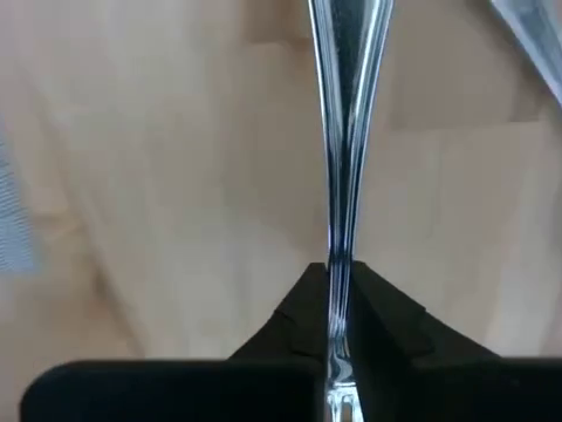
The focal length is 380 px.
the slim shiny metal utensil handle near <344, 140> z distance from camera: 9 cm
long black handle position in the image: no long black handle in this image
